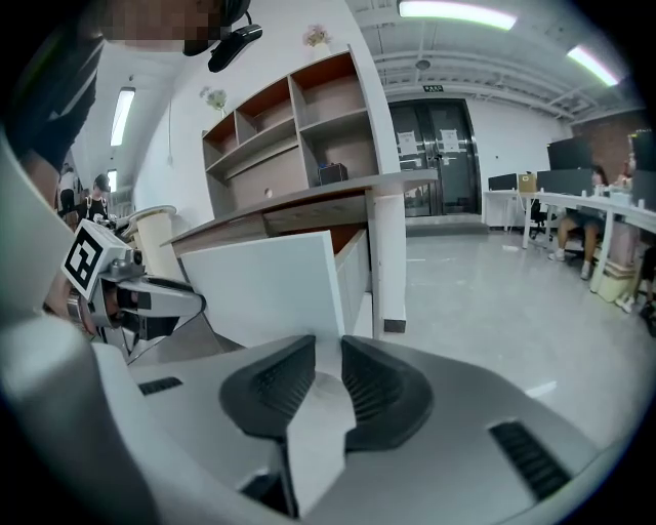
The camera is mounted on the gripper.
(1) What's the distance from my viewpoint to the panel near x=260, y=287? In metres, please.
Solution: about 0.120 m
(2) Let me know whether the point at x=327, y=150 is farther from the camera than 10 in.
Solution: yes
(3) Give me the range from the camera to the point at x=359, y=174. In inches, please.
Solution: about 21.6 in
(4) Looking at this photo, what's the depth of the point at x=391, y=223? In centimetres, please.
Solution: about 60.2 cm
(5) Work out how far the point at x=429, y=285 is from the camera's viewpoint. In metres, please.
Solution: about 1.101 m
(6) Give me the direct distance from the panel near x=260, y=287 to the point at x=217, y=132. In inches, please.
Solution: about 40.1 in
